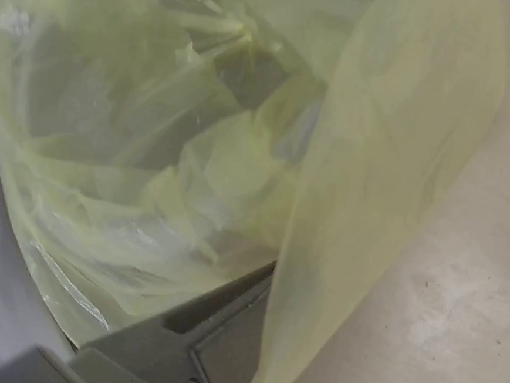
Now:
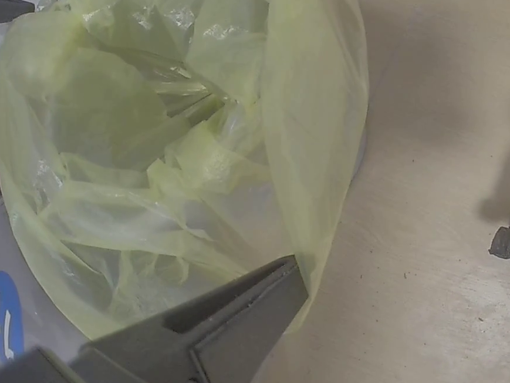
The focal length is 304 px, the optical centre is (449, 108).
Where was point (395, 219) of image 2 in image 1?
[427, 222]
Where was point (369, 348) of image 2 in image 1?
[371, 354]
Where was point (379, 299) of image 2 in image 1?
[393, 305]
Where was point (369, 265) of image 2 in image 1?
[389, 266]
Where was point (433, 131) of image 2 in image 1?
[487, 132]
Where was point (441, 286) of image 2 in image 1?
[464, 302]
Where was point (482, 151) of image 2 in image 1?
out of view
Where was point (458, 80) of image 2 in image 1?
out of view
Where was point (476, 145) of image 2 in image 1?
out of view
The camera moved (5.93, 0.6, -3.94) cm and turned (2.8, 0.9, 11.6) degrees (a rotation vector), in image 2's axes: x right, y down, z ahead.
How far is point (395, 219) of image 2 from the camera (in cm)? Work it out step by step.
Match in image 1: (427, 222)
Lens distortion: too large to triangulate
Depth ≈ 32.5 cm
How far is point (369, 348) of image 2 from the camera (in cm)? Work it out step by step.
Match in image 1: (371, 354)
Lens distortion: too large to triangulate
Depth ≈ 27.7 cm
